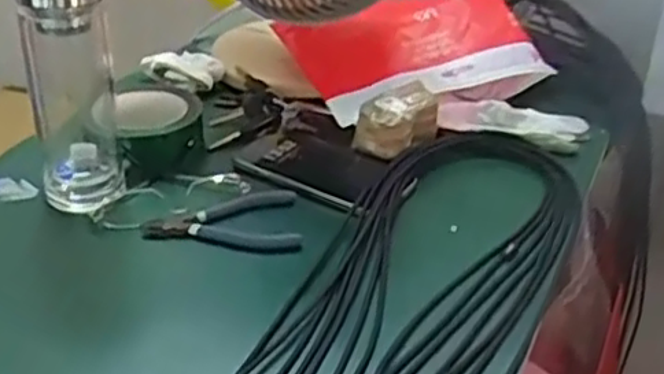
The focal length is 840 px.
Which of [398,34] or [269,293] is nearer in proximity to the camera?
[269,293]

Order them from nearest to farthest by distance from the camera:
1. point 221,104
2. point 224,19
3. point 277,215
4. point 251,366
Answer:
point 251,366, point 277,215, point 221,104, point 224,19

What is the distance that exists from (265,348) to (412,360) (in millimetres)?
100

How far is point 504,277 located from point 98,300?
312mm

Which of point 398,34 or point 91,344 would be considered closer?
point 91,344

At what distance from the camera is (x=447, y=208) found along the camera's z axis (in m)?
0.726

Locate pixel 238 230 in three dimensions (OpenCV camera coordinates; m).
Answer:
(-0.074, 0.035, 0.670)

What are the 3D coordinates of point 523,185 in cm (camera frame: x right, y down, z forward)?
(17.6, -0.1, 77.0)

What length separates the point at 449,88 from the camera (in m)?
0.853

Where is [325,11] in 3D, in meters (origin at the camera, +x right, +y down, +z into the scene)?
(-0.006, -0.174, 0.832)

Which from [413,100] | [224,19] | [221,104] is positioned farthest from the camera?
[224,19]

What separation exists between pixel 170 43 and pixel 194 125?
0.689 meters

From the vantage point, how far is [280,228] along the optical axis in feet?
2.226

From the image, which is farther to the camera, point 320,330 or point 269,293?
point 269,293

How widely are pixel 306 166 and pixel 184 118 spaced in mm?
121

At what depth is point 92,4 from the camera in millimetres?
630

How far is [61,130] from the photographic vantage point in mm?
735

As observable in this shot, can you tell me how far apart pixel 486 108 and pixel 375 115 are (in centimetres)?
12.4

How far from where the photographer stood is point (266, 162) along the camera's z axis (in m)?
0.757

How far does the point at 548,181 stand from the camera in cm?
78.4

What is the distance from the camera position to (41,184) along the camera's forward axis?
721 millimetres

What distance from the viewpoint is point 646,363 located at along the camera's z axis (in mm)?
1316

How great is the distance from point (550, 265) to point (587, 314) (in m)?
0.227
